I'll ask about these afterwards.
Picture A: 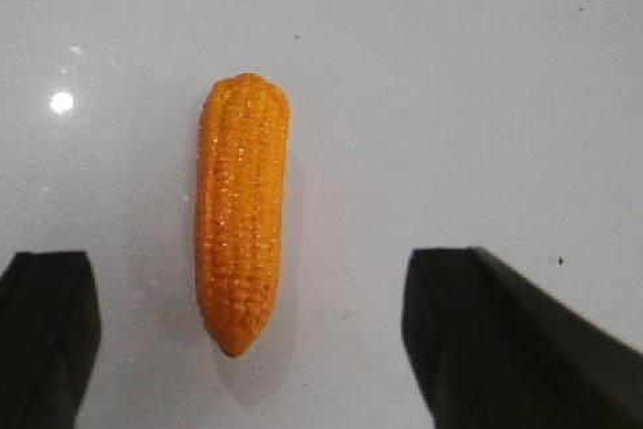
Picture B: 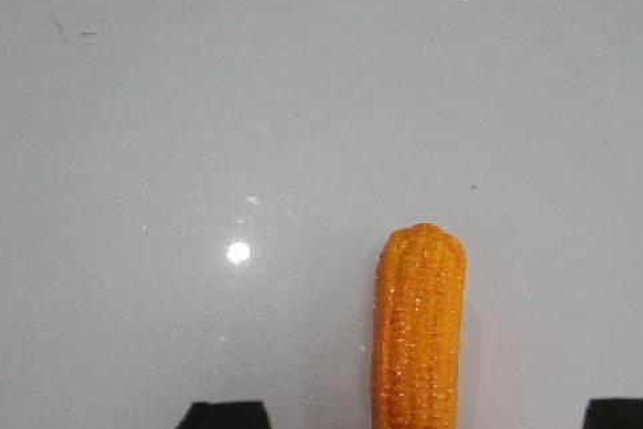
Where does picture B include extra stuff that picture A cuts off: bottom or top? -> top
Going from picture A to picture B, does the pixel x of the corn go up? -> yes
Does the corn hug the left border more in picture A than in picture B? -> yes
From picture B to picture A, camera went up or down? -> down
